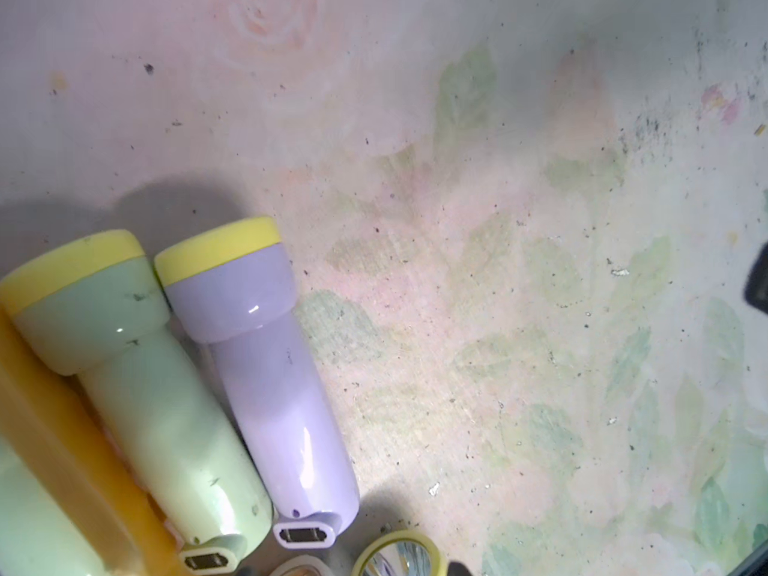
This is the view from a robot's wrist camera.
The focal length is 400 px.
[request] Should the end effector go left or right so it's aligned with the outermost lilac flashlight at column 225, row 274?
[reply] left
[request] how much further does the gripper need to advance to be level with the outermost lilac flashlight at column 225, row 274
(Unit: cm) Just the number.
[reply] 6.6
